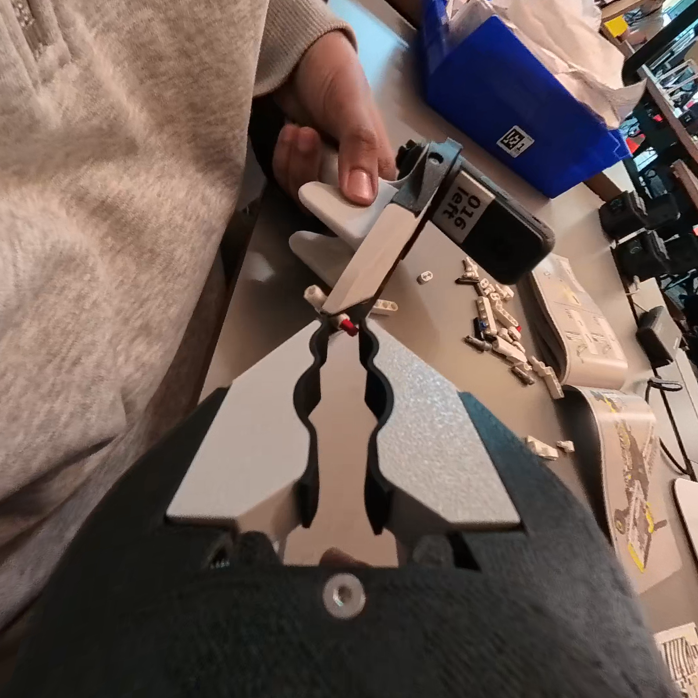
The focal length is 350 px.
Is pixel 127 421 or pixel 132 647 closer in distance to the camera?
pixel 132 647

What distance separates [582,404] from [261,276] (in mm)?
345

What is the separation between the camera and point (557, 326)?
0.353 m

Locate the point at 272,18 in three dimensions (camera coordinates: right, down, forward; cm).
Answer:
(-4.1, -17.8, 19.1)

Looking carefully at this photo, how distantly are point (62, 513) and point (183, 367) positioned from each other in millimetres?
75

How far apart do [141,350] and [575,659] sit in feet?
0.523

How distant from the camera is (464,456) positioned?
0.076m

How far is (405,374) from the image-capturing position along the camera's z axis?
100 millimetres

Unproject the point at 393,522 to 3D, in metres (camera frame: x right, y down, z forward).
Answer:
(0.009, 0.036, 0.074)

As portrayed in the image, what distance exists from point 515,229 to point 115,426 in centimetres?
24.6

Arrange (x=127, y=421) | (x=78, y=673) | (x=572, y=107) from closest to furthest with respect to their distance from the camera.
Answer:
(x=78, y=673) < (x=127, y=421) < (x=572, y=107)

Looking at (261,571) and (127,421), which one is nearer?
(261,571)

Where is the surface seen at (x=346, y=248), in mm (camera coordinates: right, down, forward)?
(-2, -58, 205)

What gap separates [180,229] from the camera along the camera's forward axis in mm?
170

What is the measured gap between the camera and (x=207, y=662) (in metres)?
0.043

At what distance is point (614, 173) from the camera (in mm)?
754

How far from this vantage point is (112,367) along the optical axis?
13.4 cm

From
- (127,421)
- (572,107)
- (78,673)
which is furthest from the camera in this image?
(572,107)

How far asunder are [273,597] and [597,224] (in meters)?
0.798

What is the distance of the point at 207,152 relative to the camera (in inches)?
7.22

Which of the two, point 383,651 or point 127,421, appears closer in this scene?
point 383,651

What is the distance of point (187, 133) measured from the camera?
0.556 ft

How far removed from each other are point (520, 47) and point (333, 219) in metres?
0.379
